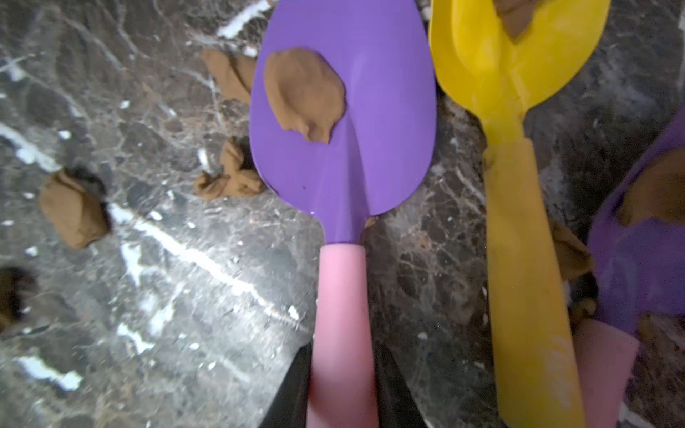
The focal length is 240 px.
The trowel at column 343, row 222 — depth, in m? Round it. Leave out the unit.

0.09

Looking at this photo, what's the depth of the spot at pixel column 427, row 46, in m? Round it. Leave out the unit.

0.10

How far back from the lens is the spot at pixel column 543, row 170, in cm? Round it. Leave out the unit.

11

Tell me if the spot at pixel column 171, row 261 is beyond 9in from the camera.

no

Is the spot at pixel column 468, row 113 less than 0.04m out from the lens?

no

